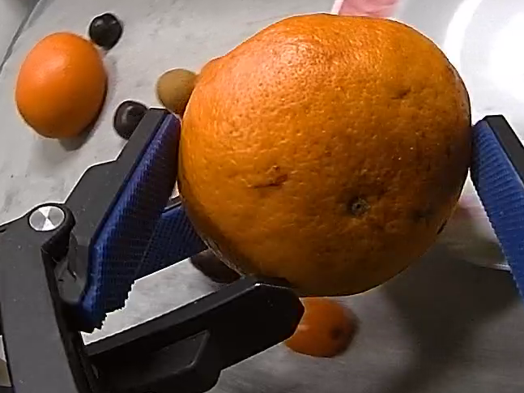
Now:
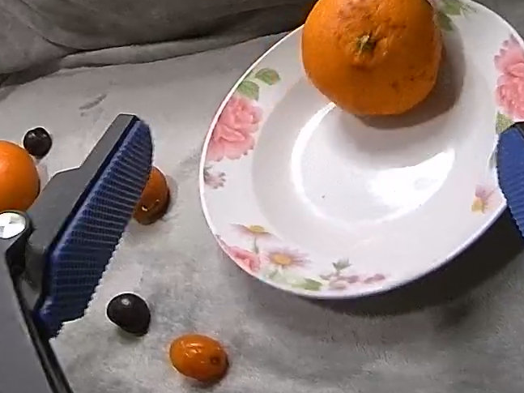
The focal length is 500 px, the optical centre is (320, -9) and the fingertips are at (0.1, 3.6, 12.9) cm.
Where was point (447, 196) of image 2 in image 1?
out of view
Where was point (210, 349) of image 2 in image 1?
[329, 319]
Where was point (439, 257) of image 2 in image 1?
out of view
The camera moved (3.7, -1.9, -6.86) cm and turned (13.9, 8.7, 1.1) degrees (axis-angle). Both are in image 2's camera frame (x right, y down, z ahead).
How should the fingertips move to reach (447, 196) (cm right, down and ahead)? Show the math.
Match in image 1: out of view, so can't triangulate
Estimated depth ~ 20.6 cm
Right of the camera ~ 5.7 cm
Down from the camera ~ 9.2 cm
From the fingertips = (right, down, depth) - fingertips = (5.7, 9.2, 20.6) - (0.1, 3.6, 12.9) = (5.6, 5.6, 7.7) cm
If I closed now, would that point be between the fingertips? no
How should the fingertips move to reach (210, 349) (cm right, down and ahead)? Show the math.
Match in image 1: (329, 319)
Lens distortion: too large to triangulate
Estimated depth ~ 18.3 cm
Right of the camera ~ -5.1 cm
Down from the camera ~ 16.6 cm
From the fingertips = (right, down, depth) - fingertips = (-5.1, 16.6, 18.3) - (0.1, 3.6, 12.9) = (-5.2, 13.0, 5.4) cm
If I closed now, would that point be between the fingertips? no
